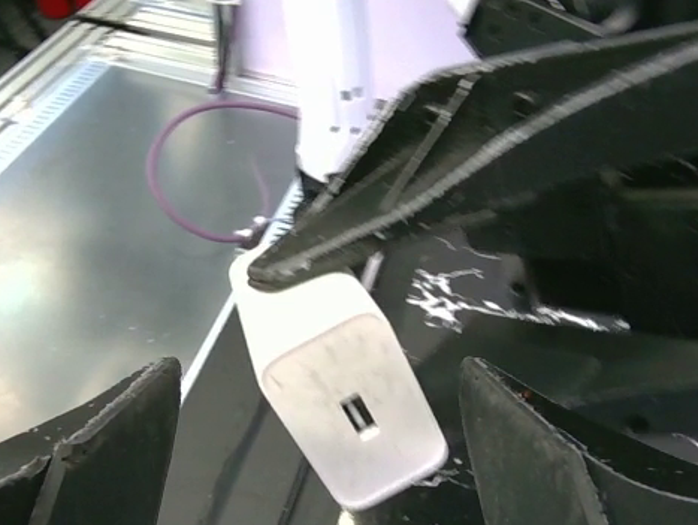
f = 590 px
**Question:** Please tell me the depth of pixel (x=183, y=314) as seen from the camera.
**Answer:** 573 mm

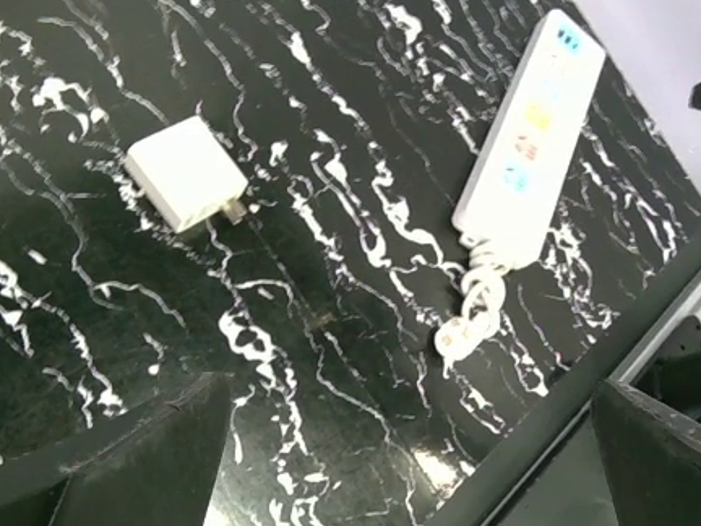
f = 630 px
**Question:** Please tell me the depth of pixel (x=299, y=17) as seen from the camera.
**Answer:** 555 mm

